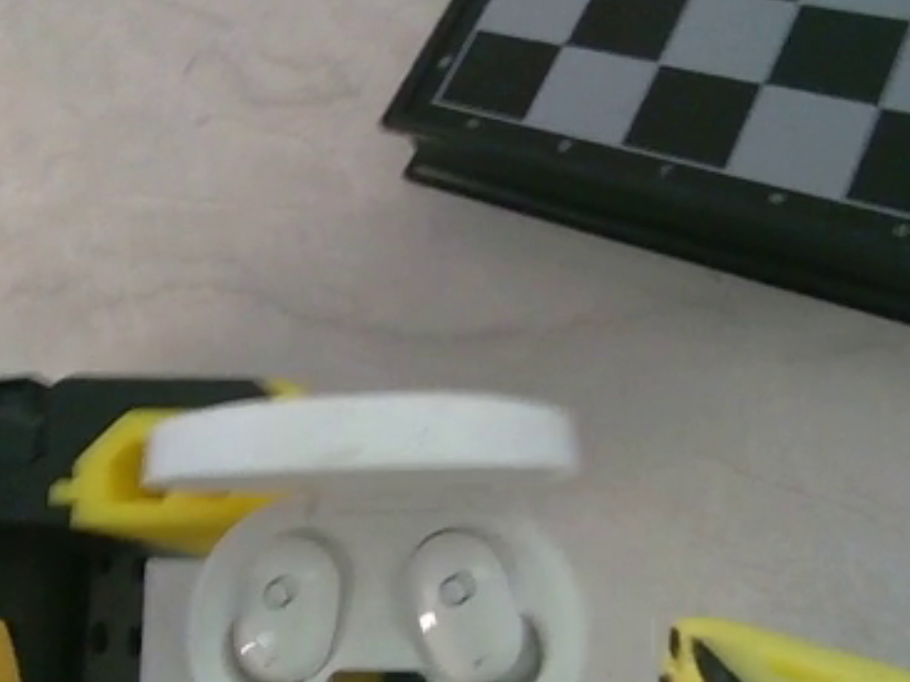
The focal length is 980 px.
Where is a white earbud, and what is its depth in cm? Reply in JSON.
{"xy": [287, 628], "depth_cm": 14.6}
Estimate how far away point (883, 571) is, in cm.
31.3
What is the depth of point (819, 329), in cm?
35.5
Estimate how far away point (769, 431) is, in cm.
34.5
